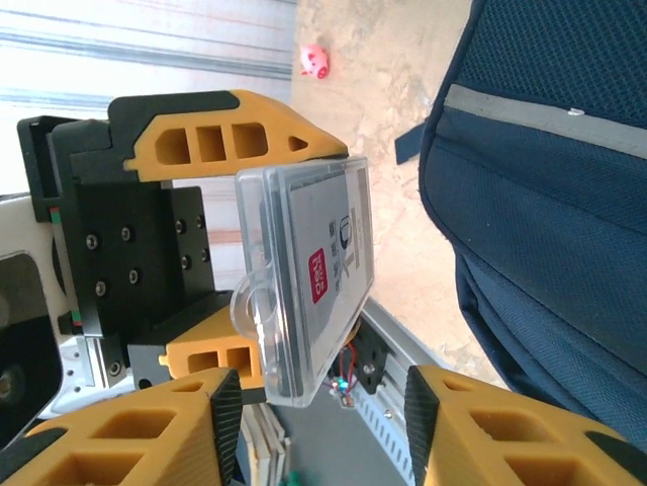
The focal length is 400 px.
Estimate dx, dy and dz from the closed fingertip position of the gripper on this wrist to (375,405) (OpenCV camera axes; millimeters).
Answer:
(61, 152, 354)

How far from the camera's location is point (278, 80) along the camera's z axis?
0.669 m

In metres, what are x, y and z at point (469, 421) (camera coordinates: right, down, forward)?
(0.025, 0.030, 0.066)

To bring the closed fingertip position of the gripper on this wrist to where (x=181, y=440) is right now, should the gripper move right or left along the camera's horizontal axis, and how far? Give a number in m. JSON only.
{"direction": "left", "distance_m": 0.022}

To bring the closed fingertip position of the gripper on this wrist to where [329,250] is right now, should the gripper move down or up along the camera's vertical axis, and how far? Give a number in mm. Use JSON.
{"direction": "up", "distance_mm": 31}

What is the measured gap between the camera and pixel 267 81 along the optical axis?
66.3 cm

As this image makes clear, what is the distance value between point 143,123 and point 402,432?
389 mm

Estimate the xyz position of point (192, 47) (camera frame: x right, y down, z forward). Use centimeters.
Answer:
(-19.4, -29.2, 59.7)

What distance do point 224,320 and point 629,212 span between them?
137mm

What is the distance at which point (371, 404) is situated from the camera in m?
0.455

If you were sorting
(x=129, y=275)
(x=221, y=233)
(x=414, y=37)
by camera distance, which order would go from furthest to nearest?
(x=221, y=233), (x=414, y=37), (x=129, y=275)

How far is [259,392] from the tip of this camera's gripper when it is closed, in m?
0.050

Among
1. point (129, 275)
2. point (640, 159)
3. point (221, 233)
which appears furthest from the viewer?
point (221, 233)

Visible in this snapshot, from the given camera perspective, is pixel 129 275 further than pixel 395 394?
No

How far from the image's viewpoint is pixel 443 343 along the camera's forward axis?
1.120 feet

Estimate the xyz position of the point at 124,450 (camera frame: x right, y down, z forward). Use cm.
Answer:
(-2.9, 3.1, 5.9)

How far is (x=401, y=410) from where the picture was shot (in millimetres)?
402

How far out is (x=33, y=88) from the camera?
0.535m

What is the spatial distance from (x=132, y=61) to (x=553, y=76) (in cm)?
59.6

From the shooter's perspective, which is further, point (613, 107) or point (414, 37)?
point (414, 37)

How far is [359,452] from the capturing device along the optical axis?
0.497 meters

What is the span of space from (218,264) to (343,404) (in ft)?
1.249

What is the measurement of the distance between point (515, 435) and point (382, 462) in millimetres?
434

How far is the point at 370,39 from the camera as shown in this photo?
41.6cm

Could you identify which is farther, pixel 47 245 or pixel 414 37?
pixel 414 37

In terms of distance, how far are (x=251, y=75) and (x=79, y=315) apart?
0.590 m

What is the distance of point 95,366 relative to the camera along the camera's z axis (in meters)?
0.140
